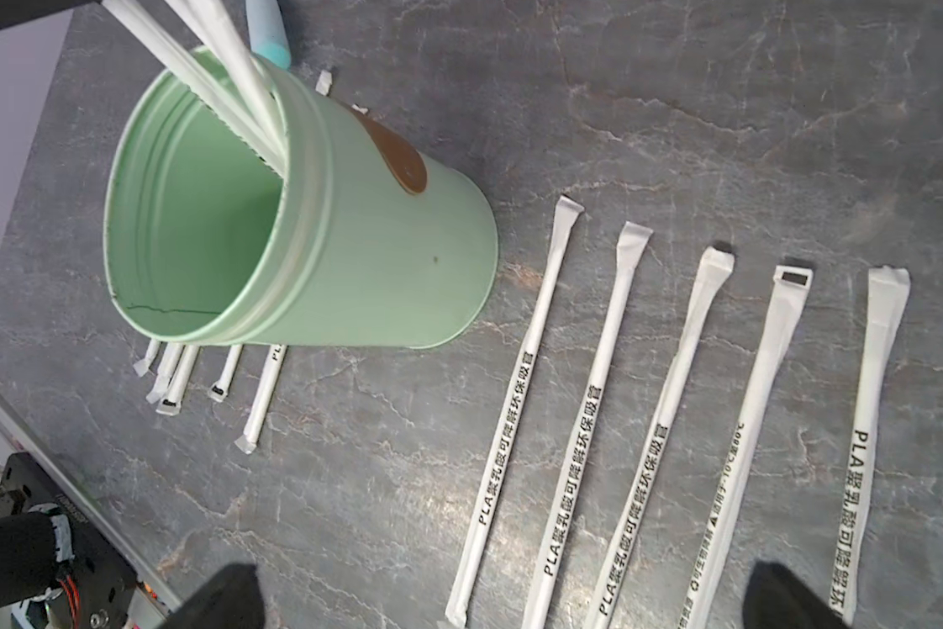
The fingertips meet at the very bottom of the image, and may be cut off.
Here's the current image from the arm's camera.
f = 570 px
What is the Euclidean distance from the gripper fingertips to the mint-green cup? Use a full sentence. Answer: The mint-green cup is located 14.8 centimeters from the end effector's fingertips.
